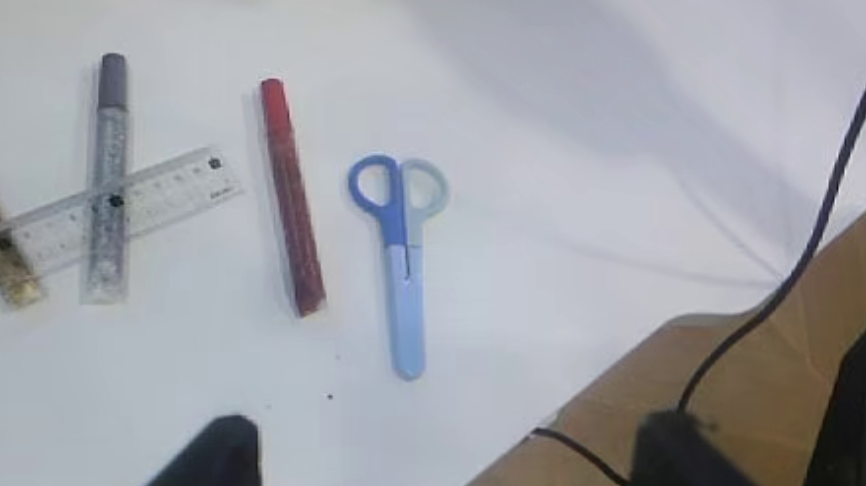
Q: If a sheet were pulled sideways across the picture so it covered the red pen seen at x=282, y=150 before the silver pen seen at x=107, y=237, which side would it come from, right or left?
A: Right
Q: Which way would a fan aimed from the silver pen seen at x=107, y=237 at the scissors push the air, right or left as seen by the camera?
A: Right
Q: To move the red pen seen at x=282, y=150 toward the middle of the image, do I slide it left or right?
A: Right
